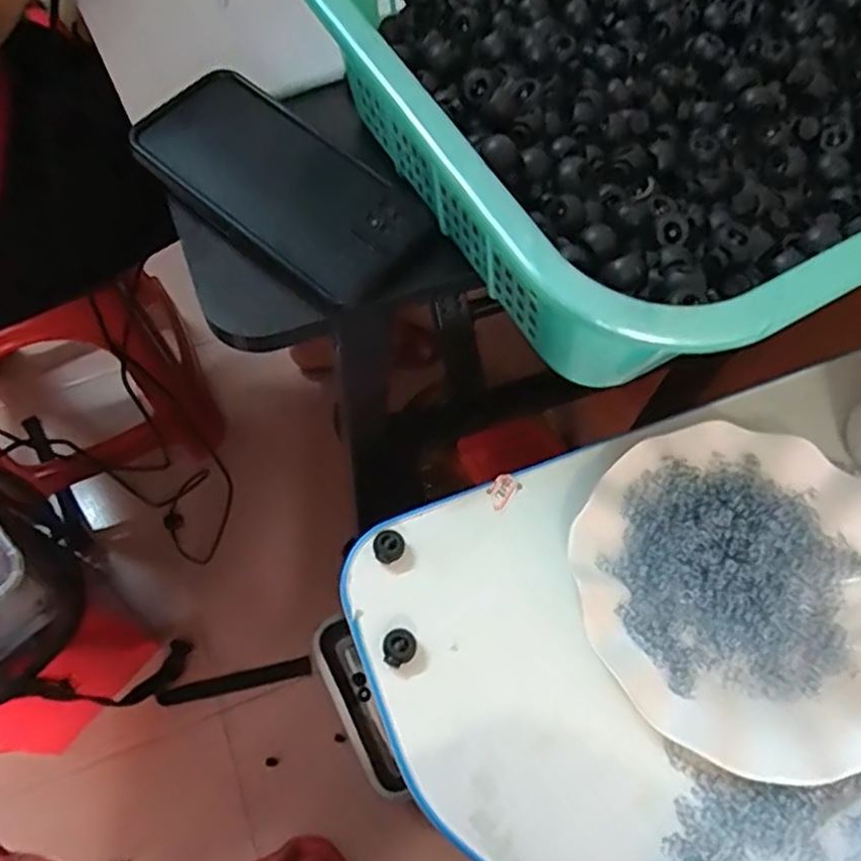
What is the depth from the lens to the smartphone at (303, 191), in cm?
37.0
